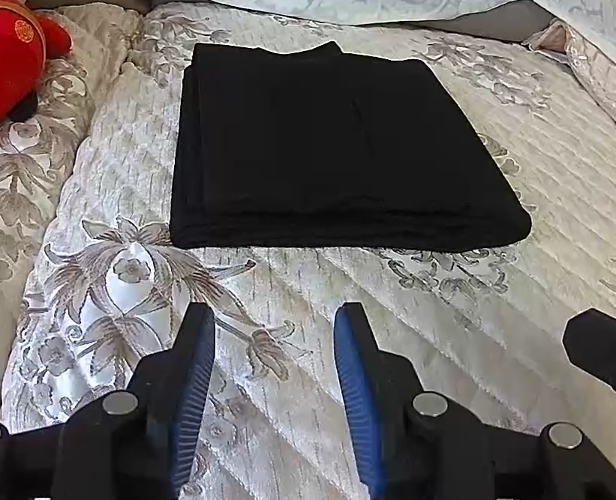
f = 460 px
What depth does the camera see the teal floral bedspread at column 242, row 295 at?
no teal floral bedspread in this image
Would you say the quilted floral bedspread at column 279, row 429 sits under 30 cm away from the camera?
yes
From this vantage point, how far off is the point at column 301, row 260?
26 cm
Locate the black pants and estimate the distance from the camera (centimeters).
column 332, row 153, 27 cm
